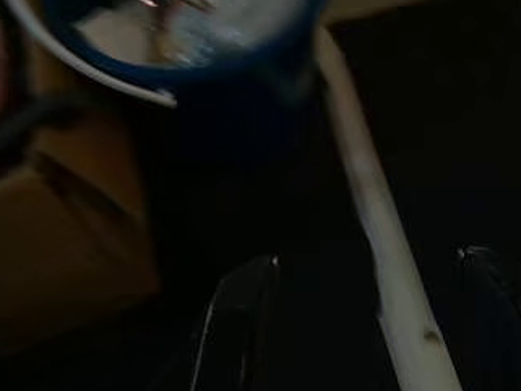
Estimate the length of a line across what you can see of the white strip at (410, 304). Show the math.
Actual size ≈ 6.1 cm
Edge pixels: (378, 314), (428, 299)
Apparent size = √((428 − 378)² + (314 − 299)²) = 52 px
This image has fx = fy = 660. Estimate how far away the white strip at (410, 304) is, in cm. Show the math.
Depth = focal length × actual size / apparent size = 660 × 6.1 / 52 = 77.4 cm
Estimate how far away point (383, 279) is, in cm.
80.1
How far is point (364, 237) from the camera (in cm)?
82.9
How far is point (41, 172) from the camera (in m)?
0.554
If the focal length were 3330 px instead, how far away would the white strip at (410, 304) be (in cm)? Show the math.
Depth = focal length × actual size / apparent size = 3330 × 6.1 / 52 = 390.6 cm
